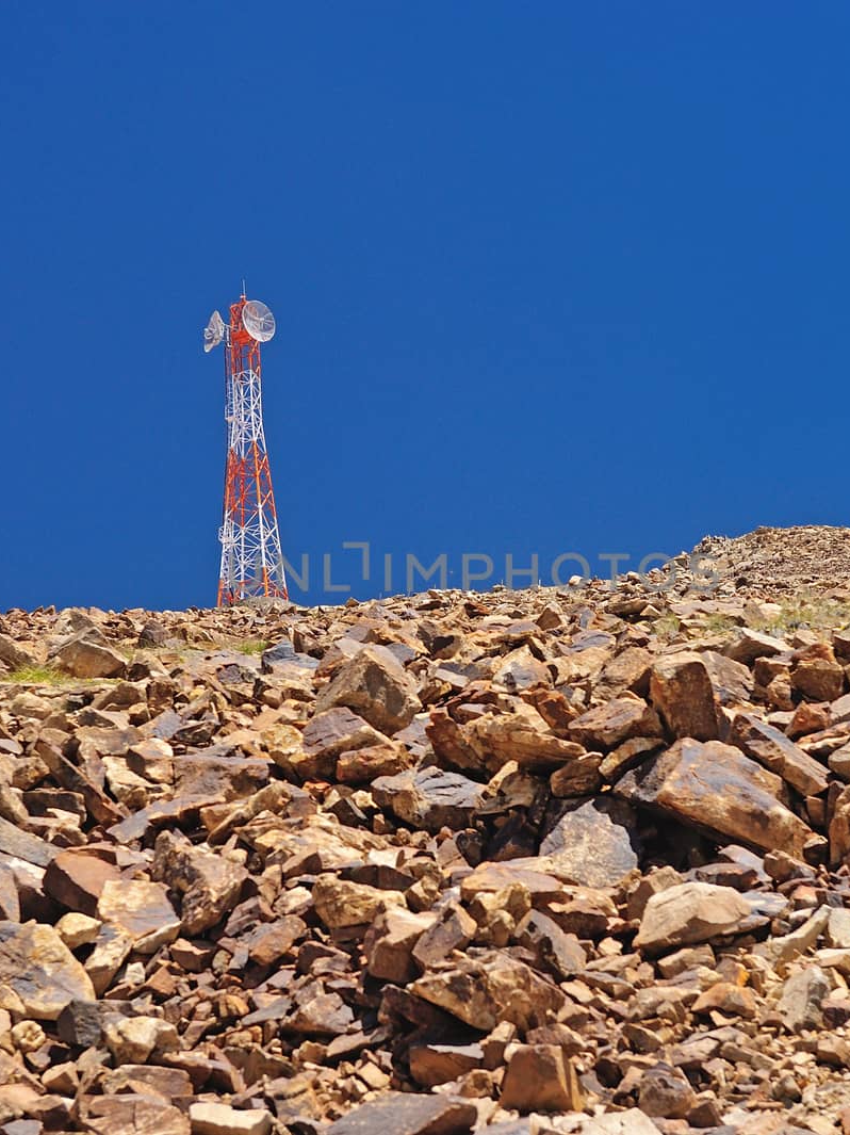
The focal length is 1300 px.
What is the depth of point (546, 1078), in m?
4.664
